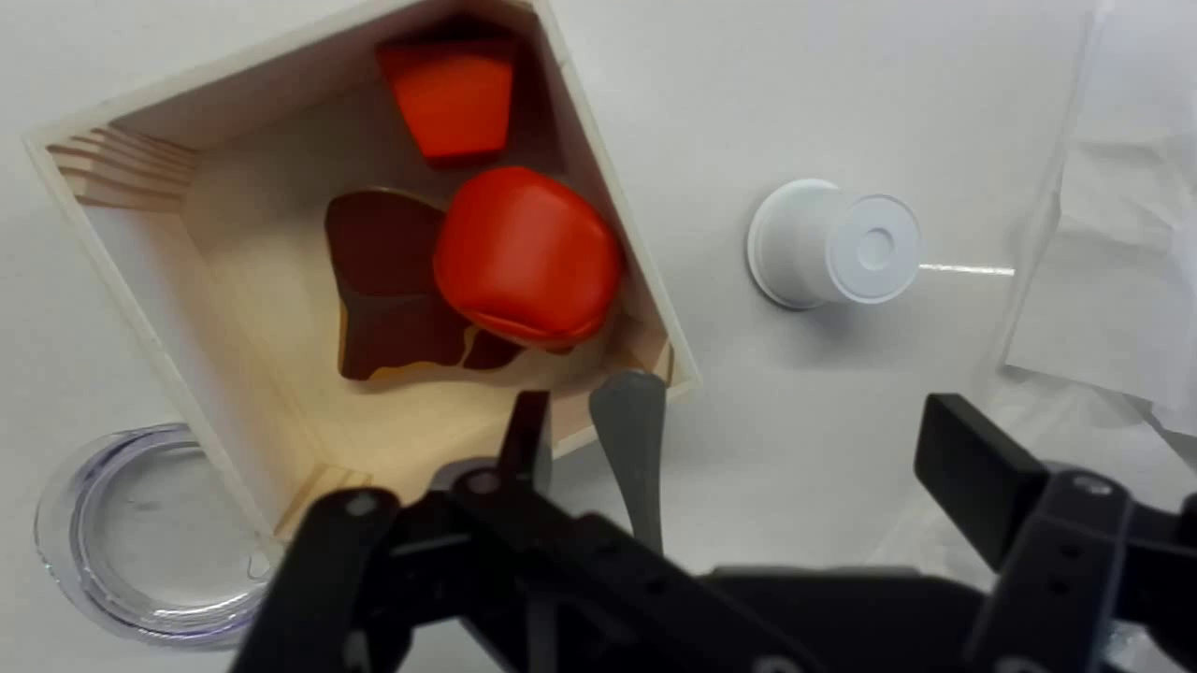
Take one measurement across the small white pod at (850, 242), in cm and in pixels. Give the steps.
Physical span ≈ 6.1 cm
Edges: (747, 247), (920, 239)
Span in the image = √((920 - 747)² + (247 - 239)²) = 173 px
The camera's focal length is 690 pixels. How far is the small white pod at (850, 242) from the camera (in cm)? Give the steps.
Distance from the camera = focal length · physical span / span in the image = 690 · 6.1 / 173 = 24.3 cm
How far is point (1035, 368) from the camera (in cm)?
28.7
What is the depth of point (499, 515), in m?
0.106
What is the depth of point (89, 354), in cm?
22.5
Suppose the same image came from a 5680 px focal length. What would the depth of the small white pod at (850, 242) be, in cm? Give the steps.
Distance from the camera = focal length · physical span / span in the image = 5680 · 6.1 / 173 = 200.3 cm
